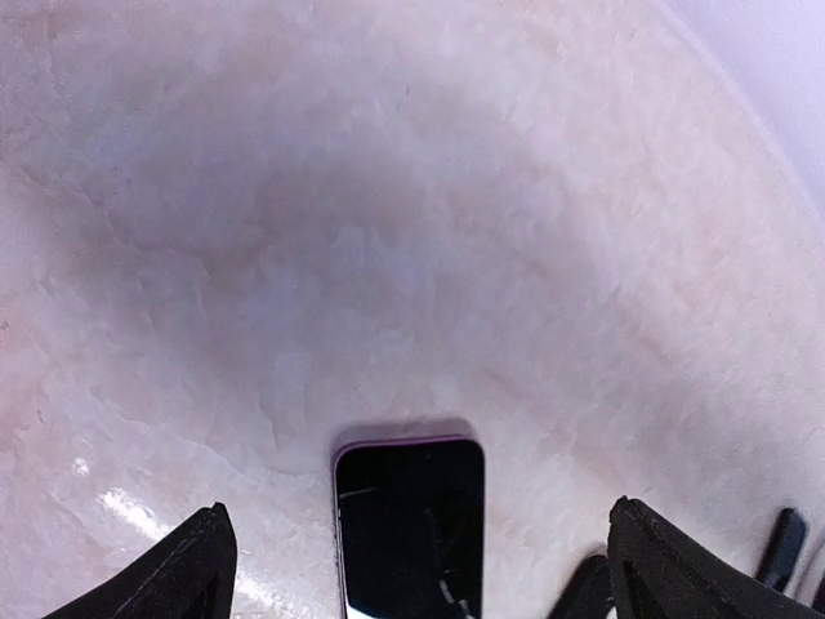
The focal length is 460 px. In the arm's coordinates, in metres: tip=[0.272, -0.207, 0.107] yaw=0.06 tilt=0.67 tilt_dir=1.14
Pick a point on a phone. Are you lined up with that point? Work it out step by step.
Phone: pixel (410, 495)
Going straight down, the gripper lands at: (337, 456)
Error right in the image: about 0.032 m
Error up in the image: about -0.020 m
Image right, in the arm's axes = (cos(yaw), sin(yaw)) = (cos(0.06), sin(0.06)) = (0.998, 0.060)
Image up, in the arm's axes = (-sin(yaw), cos(yaw)) = (-0.060, 0.998)
Move = error right * image right + error up * image up = 0.032 * (0.998, 0.060) + (-0.020) * (-0.060, 0.998) = (0.033, -0.018) m
Goal = tip + move = (0.272, -0.207) + (0.033, -0.018) = (0.305, -0.225) m
Length of the move = sqrt(0.033^2 + (-0.018)^2) = 0.038 m
Lined up (within 0.02 m)? 0.038 >= 0.02, so no
